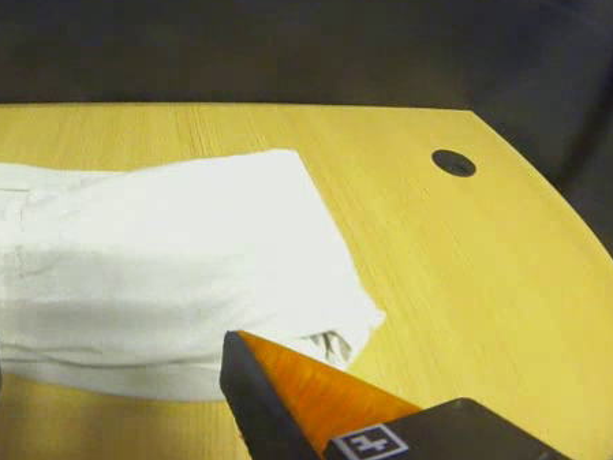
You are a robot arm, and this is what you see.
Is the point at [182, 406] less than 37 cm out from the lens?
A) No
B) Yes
B

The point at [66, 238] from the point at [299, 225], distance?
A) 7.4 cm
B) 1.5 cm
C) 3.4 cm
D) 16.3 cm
D

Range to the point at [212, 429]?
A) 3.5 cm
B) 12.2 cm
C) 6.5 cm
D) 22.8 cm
D

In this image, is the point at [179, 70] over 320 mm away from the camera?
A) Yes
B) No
A

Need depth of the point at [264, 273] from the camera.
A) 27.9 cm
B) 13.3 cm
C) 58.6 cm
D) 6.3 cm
A

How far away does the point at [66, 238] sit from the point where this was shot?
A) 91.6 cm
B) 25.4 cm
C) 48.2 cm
B

